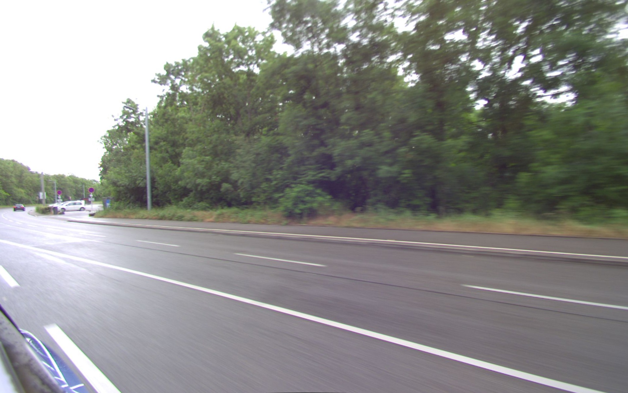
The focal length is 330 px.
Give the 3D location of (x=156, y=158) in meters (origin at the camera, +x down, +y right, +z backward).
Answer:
(-3.30, -14.01, -30.01)

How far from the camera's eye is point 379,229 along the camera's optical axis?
13.3 metres

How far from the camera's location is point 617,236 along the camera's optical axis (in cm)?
911

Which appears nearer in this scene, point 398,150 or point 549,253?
point 549,253

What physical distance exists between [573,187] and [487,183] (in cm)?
420

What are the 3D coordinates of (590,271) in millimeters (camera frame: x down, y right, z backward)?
(1433, 5480, -6354)

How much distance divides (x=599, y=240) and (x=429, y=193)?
8.78m

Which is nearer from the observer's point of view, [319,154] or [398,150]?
[398,150]

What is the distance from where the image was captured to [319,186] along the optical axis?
729 inches

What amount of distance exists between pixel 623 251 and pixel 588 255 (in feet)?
3.98

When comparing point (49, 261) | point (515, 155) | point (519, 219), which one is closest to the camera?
point (49, 261)

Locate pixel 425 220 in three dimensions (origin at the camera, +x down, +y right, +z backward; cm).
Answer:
(95, 453, -1267)

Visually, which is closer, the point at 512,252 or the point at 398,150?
the point at 512,252

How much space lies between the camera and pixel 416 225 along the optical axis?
12.7 m

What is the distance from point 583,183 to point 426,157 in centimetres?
539

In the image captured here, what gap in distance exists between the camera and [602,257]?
7091mm

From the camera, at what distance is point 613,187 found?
10903mm

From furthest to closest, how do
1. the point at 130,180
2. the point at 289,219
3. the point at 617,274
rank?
the point at 130,180
the point at 289,219
the point at 617,274

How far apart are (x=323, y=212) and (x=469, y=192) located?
7.75 m

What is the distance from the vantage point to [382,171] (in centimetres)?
1387

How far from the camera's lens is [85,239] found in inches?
536

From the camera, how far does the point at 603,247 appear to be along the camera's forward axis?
321 inches

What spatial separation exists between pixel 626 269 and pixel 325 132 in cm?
1304
